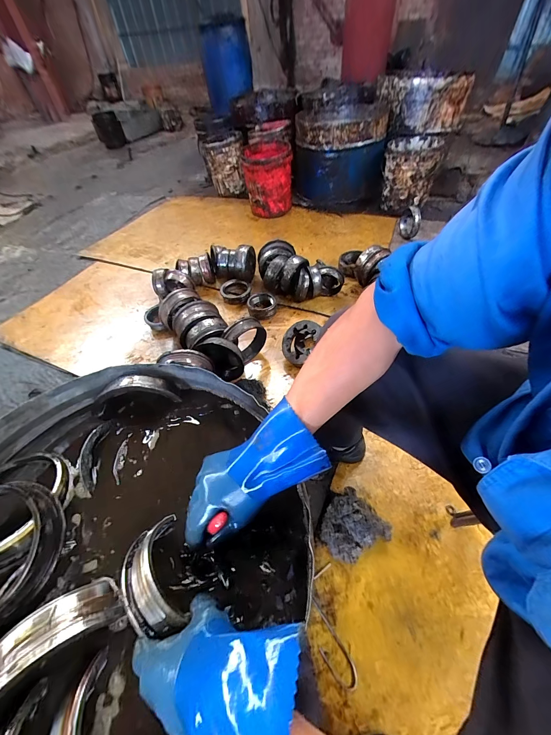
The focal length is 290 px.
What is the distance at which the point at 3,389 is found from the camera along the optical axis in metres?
1.06

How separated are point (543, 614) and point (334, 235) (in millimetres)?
1903

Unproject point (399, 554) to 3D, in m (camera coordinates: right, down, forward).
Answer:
(0.295, 0.445, 0.701)

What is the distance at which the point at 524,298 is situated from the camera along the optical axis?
0.895 feet

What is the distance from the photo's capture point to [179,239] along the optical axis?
2.08m

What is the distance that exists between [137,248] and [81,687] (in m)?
2.14

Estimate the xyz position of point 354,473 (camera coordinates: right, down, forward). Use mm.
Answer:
(224, 302, 835)

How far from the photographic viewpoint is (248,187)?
2.12 metres

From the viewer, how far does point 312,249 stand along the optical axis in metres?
1.75

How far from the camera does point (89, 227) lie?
90.96 inches

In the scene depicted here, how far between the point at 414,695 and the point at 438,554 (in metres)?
0.26

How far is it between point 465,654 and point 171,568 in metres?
0.63

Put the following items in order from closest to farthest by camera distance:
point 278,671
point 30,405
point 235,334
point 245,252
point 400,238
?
1. point 278,671
2. point 30,405
3. point 235,334
4. point 245,252
5. point 400,238

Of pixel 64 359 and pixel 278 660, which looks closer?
pixel 278 660

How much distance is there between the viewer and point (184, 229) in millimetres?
2222

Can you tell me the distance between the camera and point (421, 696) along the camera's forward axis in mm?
557

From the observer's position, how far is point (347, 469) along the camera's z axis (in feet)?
2.76

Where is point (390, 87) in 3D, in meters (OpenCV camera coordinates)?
(0.700, -1.698, 1.783)

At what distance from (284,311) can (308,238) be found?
73.5cm

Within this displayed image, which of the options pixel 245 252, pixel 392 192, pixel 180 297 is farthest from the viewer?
pixel 392 192

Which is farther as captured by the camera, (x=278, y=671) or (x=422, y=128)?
(x=422, y=128)

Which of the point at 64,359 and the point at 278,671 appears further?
the point at 64,359

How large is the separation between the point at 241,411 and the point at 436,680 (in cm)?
64.1
